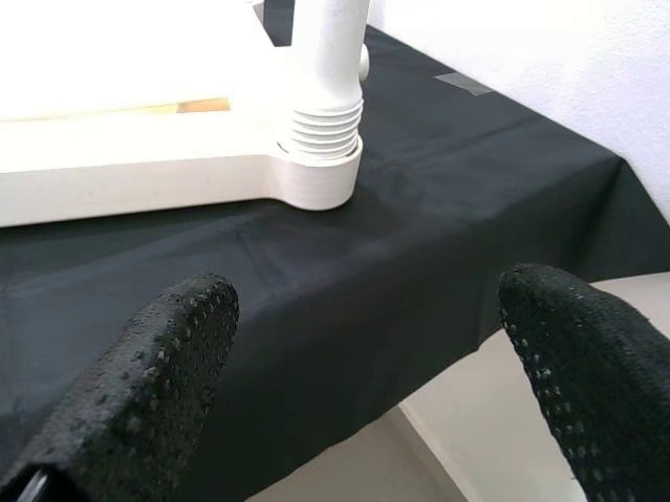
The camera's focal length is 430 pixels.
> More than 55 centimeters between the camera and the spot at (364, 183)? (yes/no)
no
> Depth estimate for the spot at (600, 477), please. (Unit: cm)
Around 6.7 centimeters.
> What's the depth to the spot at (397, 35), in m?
Estimated at 0.564 meters.
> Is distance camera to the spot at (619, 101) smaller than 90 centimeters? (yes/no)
yes
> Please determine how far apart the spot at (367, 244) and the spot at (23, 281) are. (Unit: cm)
~19.6 centimeters
